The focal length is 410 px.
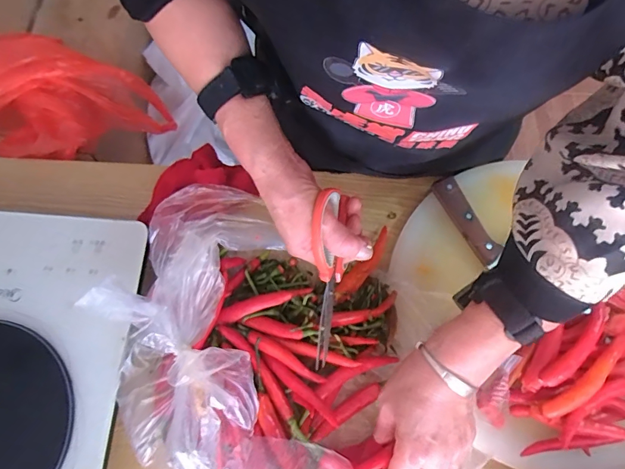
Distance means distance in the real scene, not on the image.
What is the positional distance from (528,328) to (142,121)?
0.593 meters

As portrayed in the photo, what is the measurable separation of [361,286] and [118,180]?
35.4 cm

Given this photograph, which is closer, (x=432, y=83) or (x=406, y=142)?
(x=432, y=83)

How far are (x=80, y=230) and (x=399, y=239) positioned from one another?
0.373 metres

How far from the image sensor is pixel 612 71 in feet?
0.873

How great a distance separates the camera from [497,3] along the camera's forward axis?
19.7 centimetres

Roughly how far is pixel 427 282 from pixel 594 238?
20.0cm

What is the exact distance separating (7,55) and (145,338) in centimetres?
47.2

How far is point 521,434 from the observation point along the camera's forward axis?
17.61 inches

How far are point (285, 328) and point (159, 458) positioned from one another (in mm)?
170

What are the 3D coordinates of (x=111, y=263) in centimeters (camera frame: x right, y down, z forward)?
(-21.8, 3.1, 45.0)

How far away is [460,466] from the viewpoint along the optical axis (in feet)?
1.217

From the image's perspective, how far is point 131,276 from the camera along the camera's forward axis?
0.445m

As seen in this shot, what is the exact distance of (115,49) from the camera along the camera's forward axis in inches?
26.52

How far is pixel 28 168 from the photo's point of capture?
54.4 cm

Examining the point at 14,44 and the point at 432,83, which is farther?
the point at 14,44

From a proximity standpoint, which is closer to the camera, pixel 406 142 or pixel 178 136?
pixel 406 142

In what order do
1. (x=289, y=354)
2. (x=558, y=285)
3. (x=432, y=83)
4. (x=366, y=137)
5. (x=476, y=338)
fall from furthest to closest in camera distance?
(x=289, y=354)
(x=366, y=137)
(x=476, y=338)
(x=558, y=285)
(x=432, y=83)

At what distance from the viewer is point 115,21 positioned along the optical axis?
2.197 feet

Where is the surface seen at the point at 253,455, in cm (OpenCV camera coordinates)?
(-5.6, 21.1, 39.9)

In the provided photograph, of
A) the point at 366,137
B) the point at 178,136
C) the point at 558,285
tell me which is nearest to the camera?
the point at 558,285

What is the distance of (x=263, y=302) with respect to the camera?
1.512 feet

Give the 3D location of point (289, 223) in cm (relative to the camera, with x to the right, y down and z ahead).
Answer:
(-2.1, -1.0, 37.7)
